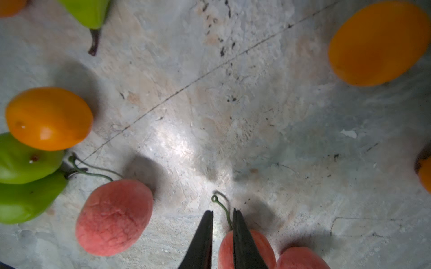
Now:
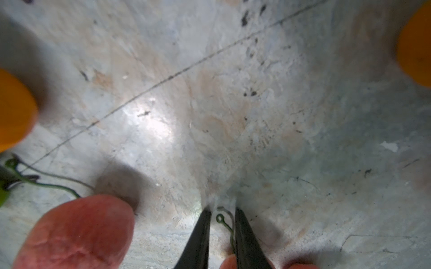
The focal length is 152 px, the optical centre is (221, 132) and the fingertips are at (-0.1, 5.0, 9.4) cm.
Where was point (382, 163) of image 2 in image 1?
[346, 148]
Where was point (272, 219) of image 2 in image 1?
[263, 202]
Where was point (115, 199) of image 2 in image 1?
[140, 183]
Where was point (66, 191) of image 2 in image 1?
[105, 179]
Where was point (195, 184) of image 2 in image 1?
[197, 172]
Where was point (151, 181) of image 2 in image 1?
[165, 170]
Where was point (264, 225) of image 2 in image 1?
[257, 208]
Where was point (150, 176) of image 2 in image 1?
[164, 165]
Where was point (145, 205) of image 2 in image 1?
[161, 190]
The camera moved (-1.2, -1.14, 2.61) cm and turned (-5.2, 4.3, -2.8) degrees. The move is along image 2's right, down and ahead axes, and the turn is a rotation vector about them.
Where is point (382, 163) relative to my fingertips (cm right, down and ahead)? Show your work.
Match in image 1: (346, 148)
Lens distortion: small
With the camera's turn undone = (346, 148) rotated by (5.2, -4.3, 2.8) degrees = (327, 139)
Parallax in x = 327 - 382 = -55 px
Pixels from centre = 327 - 221 = 106 px
Depth = (focal length · move right - pixels from centre · move ahead) / parallax = (152 · (-1.2) - 106 · 2.61) / (-55) = (-182.4 - 276.66) / (-55) = -459.06 / (-55) = 8.3 cm
Right of the camera = (x - centre x) · depth / focal length = (382 - 221) · 8.3 / 152 = 8.8 cm
Down from the camera = (y - centre y) · depth / focal length = (163 - 132) · 8.3 / 152 = 1.7 cm
From the fingertips = (right, down, depth) - fingertips = (8.8, 1.7, 8.3) - (-0.1, 5.0, 9.4) = (8.9, -3.3, -1.1) cm
Between the fingers? no
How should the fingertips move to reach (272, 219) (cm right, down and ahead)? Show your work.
Match in image 1: (263, 202)
Lens distortion: small
With the camera's turn undone = (263, 202) rotated by (5.2, -4.3, 2.8) degrees = (247, 186)
Parallax in y = 186 - 219 = -33 px
Pixels from centre = 186 - 132 = 54 px
Depth = (focal length · move down - pixels from centre · move ahead) / parallax = (152 · (-1.14) - 54 · 2.61) / (-33) = (-173.28 - 140.94) / (-33) = -314.22 / (-33) = 9.5 cm
Right of the camera ≈ 3.2 cm
Down from the camera ≈ 5.1 cm
From the fingertips = (right, down, depth) - fingertips = (3.2, 5.1, 9.5) - (-0.1, 5.0, 9.4) = (3.3, 0.1, 0.1) cm
Between the fingers? maybe
